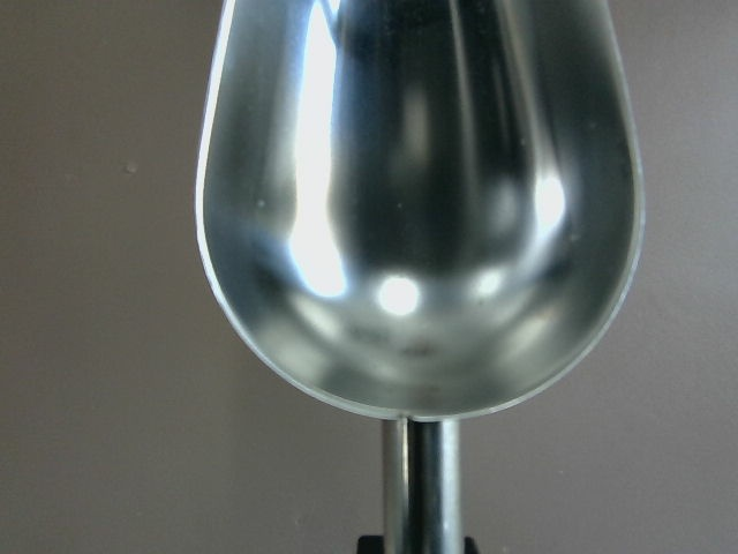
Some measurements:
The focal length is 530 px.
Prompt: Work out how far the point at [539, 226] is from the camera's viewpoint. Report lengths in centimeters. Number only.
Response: 13

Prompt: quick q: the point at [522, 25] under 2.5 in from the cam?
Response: no

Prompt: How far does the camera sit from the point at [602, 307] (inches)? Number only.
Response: 5

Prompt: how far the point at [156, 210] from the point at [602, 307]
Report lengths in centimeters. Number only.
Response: 26

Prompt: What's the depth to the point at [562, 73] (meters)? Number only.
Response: 0.14

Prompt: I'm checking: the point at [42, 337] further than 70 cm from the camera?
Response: no

